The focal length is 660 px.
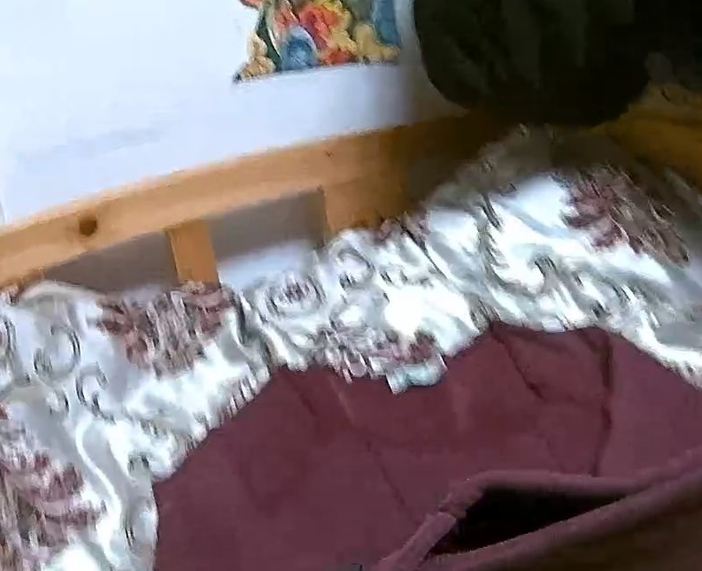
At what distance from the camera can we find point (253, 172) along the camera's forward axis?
73.9 centimetres

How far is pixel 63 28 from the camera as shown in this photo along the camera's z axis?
0.662m

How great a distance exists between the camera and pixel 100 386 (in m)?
0.591

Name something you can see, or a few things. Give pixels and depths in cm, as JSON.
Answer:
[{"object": "wooden rail", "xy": [166, 201], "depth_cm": 69.9}, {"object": "maroon garment", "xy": [379, 448], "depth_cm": 48.1}]

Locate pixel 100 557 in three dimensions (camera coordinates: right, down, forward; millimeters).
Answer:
(-180, 183, 415)

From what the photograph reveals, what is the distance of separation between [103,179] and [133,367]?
0.239m

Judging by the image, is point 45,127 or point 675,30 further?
point 45,127

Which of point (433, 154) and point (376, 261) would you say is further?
point (433, 154)

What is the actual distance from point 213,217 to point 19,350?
26.5cm

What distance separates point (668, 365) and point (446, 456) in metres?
0.225

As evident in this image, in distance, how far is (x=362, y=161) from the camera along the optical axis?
801mm

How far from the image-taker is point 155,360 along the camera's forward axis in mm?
641

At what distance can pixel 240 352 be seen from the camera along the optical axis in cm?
62.8

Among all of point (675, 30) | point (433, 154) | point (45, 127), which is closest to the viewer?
point (675, 30)

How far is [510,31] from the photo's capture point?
579 millimetres

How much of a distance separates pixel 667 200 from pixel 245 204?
488 mm

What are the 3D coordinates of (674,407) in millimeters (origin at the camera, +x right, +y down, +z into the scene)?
(257, 89, 477)

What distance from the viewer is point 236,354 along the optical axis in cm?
62.8
